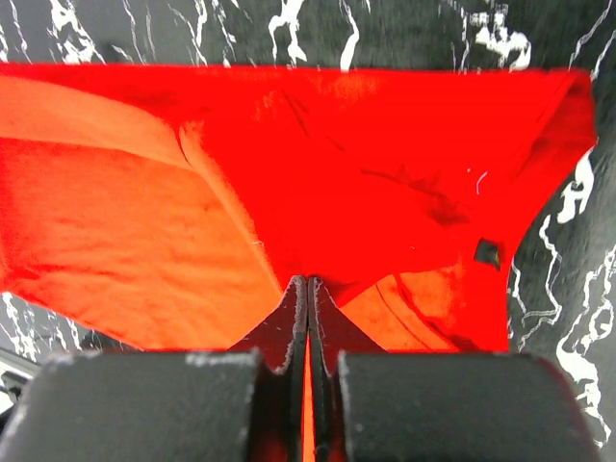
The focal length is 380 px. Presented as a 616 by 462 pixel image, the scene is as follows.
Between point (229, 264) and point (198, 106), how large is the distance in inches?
5.40

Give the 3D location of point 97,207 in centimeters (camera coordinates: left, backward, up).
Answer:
(22.3, -38.9, 2.9)

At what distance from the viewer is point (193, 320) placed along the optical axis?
1.283 feet

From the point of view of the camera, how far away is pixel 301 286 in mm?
131

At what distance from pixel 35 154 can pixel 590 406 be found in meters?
0.550

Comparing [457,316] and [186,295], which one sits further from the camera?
[186,295]

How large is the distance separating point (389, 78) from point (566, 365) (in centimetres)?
22.6

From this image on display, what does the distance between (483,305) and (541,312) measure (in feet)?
0.118

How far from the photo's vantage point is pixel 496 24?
0.203m

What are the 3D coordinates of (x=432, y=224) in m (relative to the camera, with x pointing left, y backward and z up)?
(-0.079, -0.247, 0.007)

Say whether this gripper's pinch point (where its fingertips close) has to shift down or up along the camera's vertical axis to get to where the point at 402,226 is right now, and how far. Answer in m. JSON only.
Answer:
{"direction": "up", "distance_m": 0.025}

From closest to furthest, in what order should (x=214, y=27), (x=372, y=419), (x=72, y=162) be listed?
1. (x=372, y=419)
2. (x=214, y=27)
3. (x=72, y=162)

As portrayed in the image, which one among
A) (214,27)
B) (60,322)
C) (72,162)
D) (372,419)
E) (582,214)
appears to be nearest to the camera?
(372,419)

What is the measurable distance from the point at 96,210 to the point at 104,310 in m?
0.135

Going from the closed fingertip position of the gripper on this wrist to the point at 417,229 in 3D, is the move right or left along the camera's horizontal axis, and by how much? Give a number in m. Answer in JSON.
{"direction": "right", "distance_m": 0.071}

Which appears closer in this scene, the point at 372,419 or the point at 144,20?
the point at 372,419

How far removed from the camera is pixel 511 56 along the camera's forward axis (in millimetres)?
205

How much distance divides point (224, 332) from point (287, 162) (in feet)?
0.652

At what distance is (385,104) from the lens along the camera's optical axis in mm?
237

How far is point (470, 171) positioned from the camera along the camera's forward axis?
0.761 ft

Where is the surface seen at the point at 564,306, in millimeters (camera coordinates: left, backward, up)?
(-164, -242, -46)

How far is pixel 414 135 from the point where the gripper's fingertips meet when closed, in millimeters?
137

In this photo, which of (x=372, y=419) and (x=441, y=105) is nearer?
(x=372, y=419)

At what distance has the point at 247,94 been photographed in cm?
27.2

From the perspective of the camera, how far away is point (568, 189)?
0.713ft

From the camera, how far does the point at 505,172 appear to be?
0.224m

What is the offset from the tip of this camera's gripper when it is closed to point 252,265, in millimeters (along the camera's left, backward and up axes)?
(50, -182, -7)
